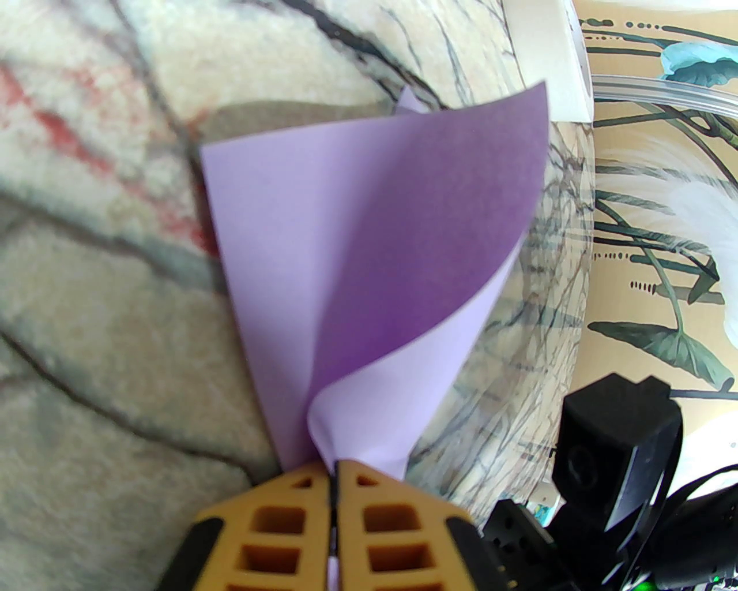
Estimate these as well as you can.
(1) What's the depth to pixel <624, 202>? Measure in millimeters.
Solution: 508 mm, roughly.
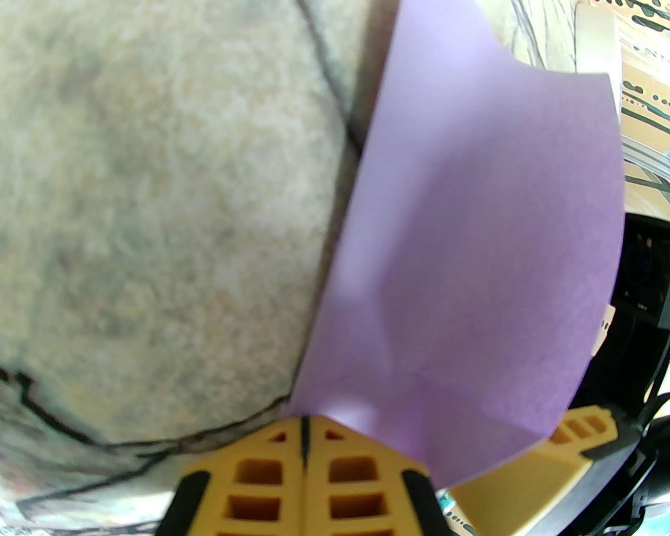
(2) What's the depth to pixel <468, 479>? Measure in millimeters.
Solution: 62 mm, roughly.
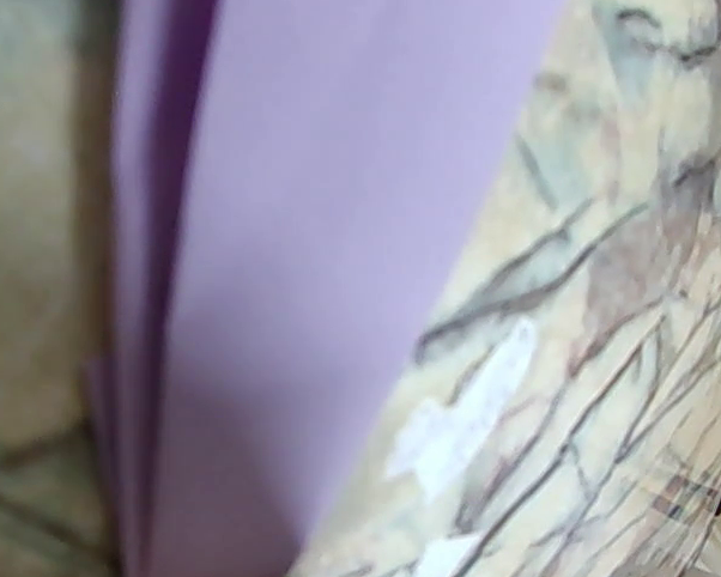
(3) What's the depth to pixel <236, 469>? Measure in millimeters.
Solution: 76 mm, roughly.
